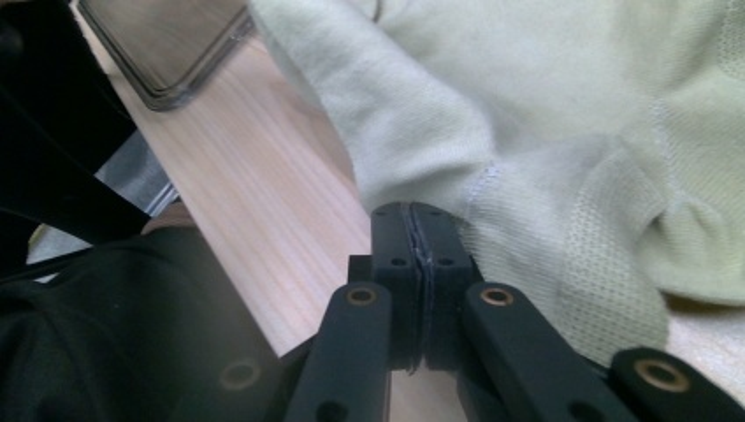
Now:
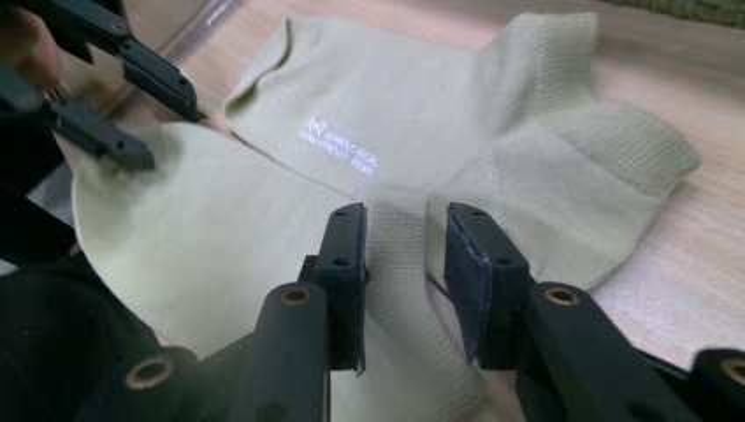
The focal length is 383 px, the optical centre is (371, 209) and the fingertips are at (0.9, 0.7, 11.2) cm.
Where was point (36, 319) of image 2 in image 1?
[123, 292]
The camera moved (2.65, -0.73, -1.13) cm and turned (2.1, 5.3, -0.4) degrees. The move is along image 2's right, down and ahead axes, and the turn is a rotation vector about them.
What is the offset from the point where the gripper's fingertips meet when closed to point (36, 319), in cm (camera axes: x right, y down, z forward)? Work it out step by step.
In image 1: (123, 292)
Lens distortion: small
Without the rotation = (123, 292) rotated by (-2.1, -5.3, 0.4) degrees = (66, 311)
Parallax in x = 66 - 36 = 30 px
Pixels from centre = 66 - 371 = -305 px
Depth = (focal length * move right - pixels from centre * move ahead) / parallax = (383 * 2.65 - (-305) * (-1.13)) / 30 = (1014.95 - 344.65) / 30 = 670.3 / 30 = 22.3 cm
Right of the camera ~ -19.8 cm
Down from the camera ~ 6.4 cm
Offset = (right, down, depth) - fingertips = (-19.8, 6.4, 22.3) - (0.9, 0.7, 11.2) = (-20.7, 5.7, 11.1) cm
Between the fingers? no
